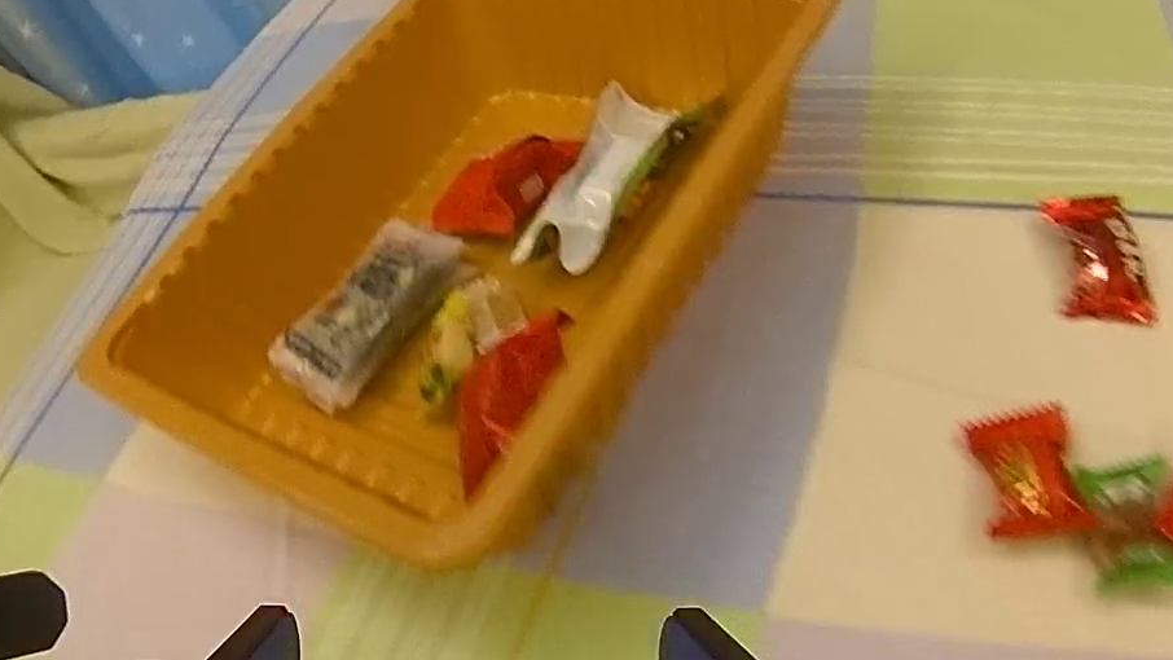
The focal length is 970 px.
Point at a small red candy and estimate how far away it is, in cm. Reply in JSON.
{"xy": [506, 379], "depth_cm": 31.4}
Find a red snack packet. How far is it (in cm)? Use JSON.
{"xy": [1111, 286], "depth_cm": 27.4}
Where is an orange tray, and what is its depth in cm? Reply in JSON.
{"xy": [492, 52], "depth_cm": 45.8}
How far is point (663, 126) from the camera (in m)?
0.383
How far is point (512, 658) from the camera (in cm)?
29.1
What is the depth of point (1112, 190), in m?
0.304
